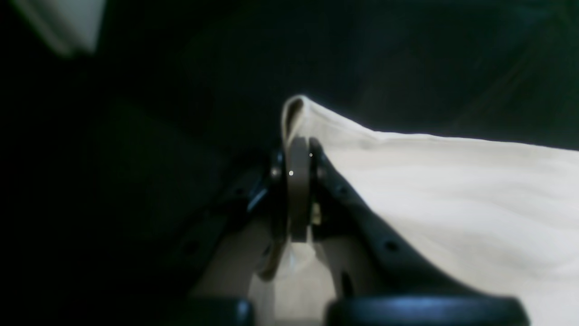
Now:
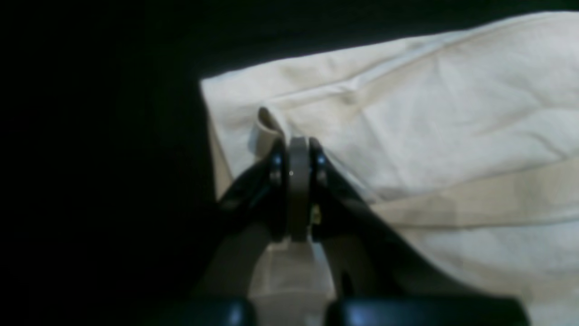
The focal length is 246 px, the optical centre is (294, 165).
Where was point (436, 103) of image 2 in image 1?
out of view
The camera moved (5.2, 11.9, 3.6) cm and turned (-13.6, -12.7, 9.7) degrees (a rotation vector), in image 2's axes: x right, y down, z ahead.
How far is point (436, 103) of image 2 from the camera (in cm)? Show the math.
Match in image 1: out of view, so can't triangulate
Depth ≈ 12.6 cm
